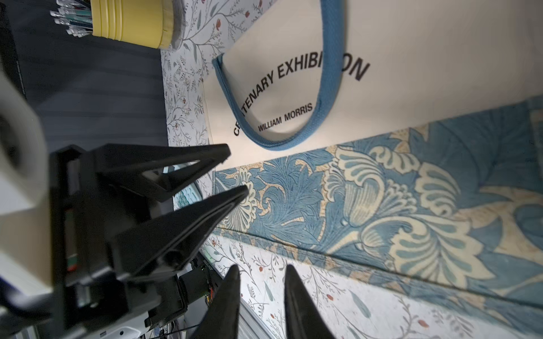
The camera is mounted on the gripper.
Operator: How much approach distance remains between the fingertips and the canvas bag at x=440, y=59 (inches)? Digits only.
Robot: 3.0
Operator: How far must the end effector move forward until its tips are level with the blue handle (inches)? Digits only.
Robot: 4.5
Operator: what's the in-plane offset to the blue handle from the tool tip's line
Use inches. Digits only. Use signs: + is left and up.
Robot: (-2.0, +4.8)
Operator: What is the vertical displacement of the canvas bag from the gripper axis in the gripper's frame (inches)? Digits only. Use signs: + is up.
Robot: +3.6
Operator: gripper has to go left to reach the canvas bag?
Robot: no
